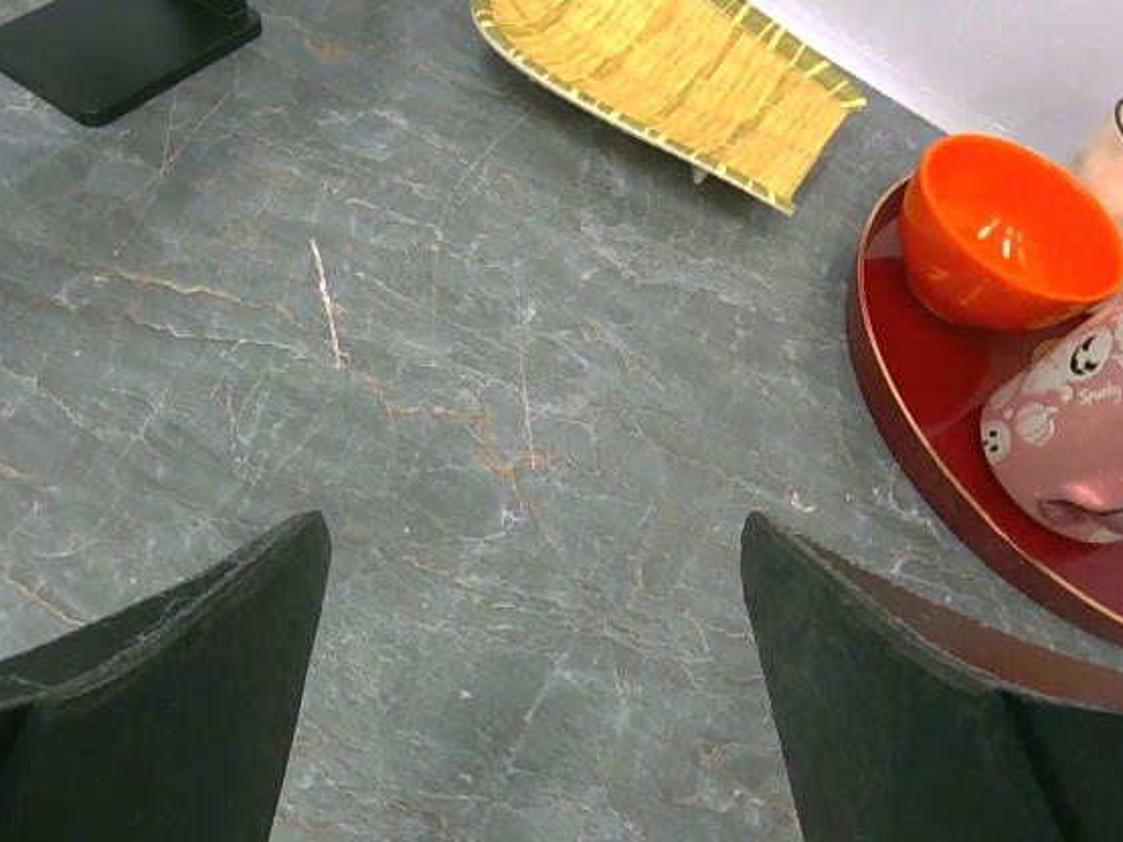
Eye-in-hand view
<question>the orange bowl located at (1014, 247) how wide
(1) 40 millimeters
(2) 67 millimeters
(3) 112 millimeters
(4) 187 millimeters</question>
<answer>(3) 112 millimeters</answer>
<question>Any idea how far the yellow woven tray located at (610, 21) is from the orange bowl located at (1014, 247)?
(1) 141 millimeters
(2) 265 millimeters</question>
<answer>(2) 265 millimeters</answer>
